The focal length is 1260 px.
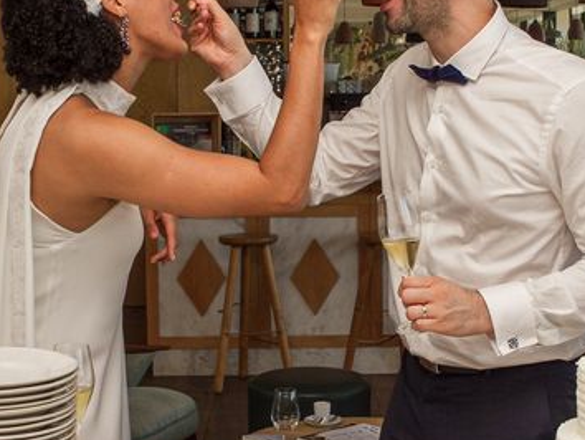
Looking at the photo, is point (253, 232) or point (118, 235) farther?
point (253, 232)

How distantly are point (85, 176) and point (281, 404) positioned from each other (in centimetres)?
123

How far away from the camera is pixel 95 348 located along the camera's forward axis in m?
2.45

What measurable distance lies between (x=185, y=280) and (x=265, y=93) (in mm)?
4803

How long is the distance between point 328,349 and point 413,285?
5526mm

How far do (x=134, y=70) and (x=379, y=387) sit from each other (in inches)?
187

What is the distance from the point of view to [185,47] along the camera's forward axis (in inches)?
101

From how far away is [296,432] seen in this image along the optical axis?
381 cm

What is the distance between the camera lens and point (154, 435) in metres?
4.11

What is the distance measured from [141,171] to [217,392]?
16.0 ft

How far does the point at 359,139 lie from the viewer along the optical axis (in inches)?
108

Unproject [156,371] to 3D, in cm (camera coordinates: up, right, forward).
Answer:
(-89, -80, 742)

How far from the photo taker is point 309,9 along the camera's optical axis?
2.01 m

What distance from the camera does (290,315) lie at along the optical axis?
735 cm

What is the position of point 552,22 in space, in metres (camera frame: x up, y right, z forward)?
(1.96, 2.59, 12.45)

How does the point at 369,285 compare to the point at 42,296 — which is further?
the point at 369,285

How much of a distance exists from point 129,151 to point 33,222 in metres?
0.31

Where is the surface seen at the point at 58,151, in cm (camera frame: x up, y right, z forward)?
(12, -42, 230)

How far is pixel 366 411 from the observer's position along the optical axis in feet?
15.5

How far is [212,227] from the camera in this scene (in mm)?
7250
